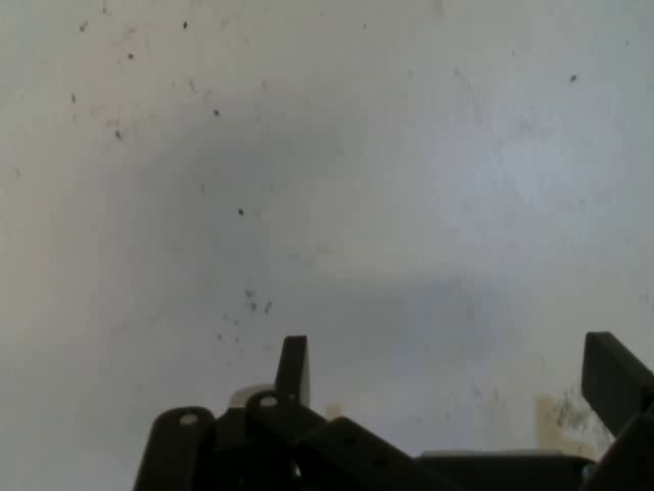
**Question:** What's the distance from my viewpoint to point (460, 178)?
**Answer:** 11.7 inches

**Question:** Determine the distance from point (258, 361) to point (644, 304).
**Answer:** 7.1 inches

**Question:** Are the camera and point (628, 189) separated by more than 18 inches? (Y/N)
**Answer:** N

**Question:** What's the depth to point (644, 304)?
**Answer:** 10.7 inches

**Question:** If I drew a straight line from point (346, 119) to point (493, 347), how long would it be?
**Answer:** 5.2 inches

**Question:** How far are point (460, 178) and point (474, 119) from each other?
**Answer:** 1.2 inches

